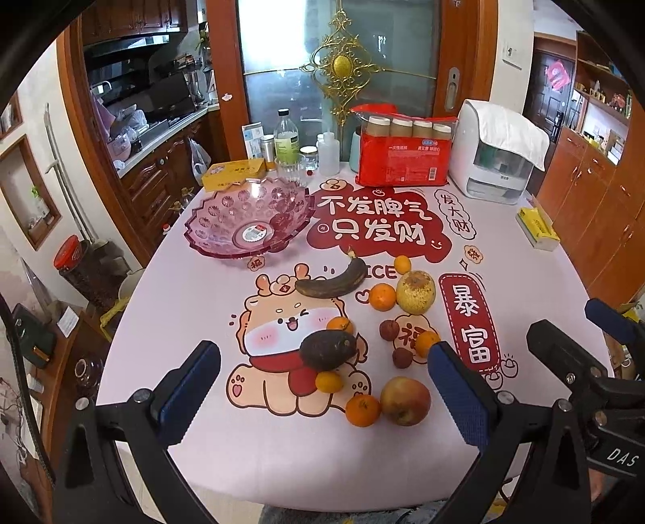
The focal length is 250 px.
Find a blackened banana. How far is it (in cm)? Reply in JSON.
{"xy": [350, 279], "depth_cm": 41.1}
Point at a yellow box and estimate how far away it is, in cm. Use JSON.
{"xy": [220, 175], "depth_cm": 64.4}
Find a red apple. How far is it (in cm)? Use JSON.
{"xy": [404, 397], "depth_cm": 25.3}
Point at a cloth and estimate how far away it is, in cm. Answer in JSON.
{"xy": [504, 129], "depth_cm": 43.6}
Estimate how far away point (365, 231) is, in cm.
53.1
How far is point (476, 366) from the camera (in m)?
0.323
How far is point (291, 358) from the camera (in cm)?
35.3
